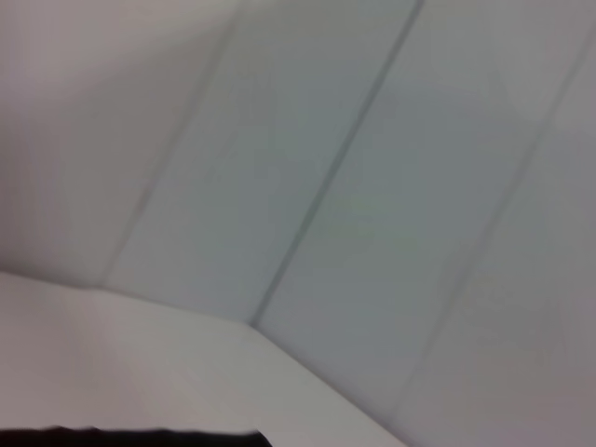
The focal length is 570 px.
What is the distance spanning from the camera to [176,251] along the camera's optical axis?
1086 millimetres

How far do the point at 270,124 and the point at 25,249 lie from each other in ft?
1.629

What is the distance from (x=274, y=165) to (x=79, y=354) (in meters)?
0.578

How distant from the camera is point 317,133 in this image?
47.33 inches

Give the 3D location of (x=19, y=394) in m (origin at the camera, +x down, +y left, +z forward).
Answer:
(0.162, 0.265, 0.556)

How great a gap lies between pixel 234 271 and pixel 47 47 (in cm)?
56.4

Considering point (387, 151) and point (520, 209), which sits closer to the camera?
point (520, 209)

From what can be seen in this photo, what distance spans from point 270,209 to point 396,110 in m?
0.342

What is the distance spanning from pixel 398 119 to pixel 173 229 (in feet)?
1.720

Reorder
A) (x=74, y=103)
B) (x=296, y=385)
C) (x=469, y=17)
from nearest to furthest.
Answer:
(x=74, y=103)
(x=296, y=385)
(x=469, y=17)

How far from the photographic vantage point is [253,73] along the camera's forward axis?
1.055m

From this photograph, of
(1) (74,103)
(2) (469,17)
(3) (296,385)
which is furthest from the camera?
(2) (469,17)

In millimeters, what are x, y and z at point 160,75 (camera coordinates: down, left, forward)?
(-251, 216, 942)

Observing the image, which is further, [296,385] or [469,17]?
[469,17]

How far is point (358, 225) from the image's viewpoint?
1.194 metres

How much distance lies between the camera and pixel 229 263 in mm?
1180

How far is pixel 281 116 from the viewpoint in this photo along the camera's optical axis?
3.705 feet

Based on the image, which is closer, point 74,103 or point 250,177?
point 74,103

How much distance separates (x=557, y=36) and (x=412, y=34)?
30.4 cm

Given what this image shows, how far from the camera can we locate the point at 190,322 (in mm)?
1086

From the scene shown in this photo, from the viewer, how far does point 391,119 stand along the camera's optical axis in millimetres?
1217

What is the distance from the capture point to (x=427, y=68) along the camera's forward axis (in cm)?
119.8

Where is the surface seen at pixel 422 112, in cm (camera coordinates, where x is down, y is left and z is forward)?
(-23.9, -26.9, 117.6)
